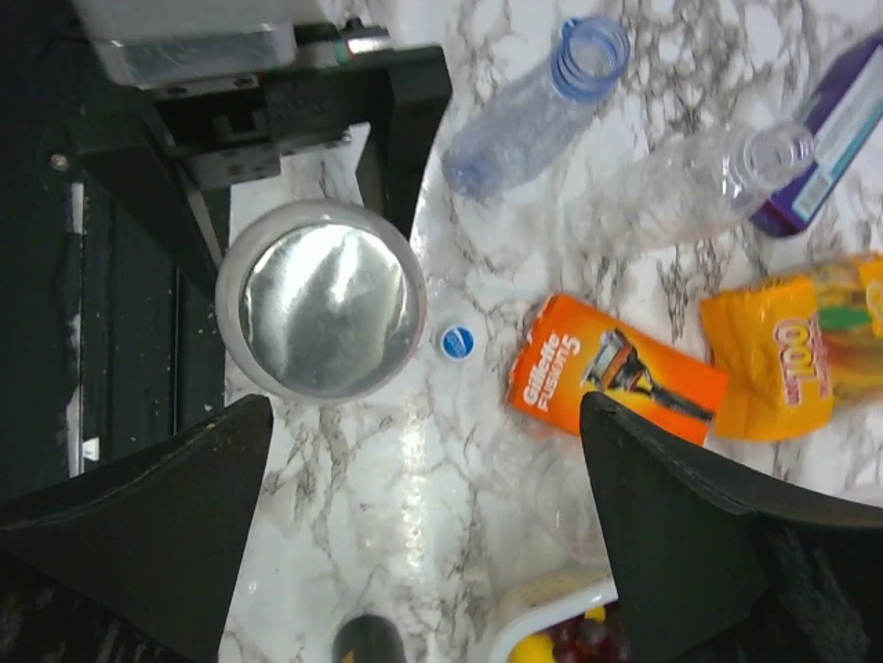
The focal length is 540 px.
Q: What's the grasp width for the silver lid?
[1] 140mm
[2] 67mm
A: [2] 67mm
Q: how wide the small blue bottle cap is? No need to be exact.
A: 27mm
Q: Ranking the silver lid and the purple box at (842, 125) by distance from the camera, which comes out farther?
[1] the purple box
[2] the silver lid
A: [1] the purple box
Q: If you stretched a string from the orange razor box at (614, 376) straight to the purple box at (842, 125), how long would it be?
[1] 297mm
[2] 475mm
A: [1] 297mm
